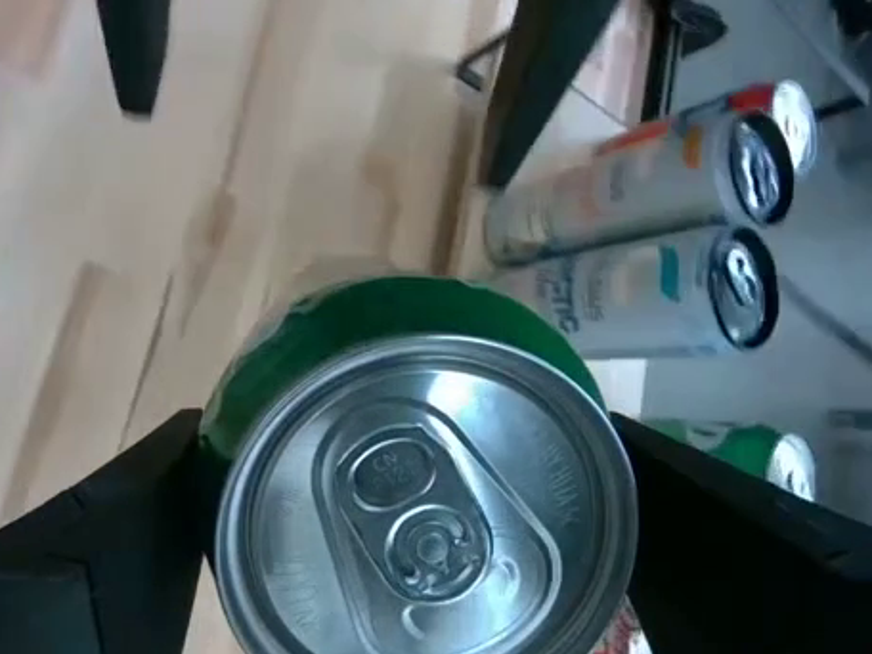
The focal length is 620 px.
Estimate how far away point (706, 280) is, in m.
0.256
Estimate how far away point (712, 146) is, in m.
0.275
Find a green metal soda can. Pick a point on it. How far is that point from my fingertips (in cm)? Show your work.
Where the fingertips would meet: at (423, 445), depth ≈ 10.9 cm
Green metal soda can: at (427, 547), depth ≈ 7.9 cm
Forward = object depth - fingertip depth = 7.9 - 10.9 = -3.0 cm
Right of the fingertips ≈ -0.2 cm
Down from the fingertips ≈ 0.8 cm
Total distance = √(forward² + right² + down²) = √((-3.0)² + (-0.2)² + 0.8²) = 3.1 cm
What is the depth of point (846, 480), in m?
2.598
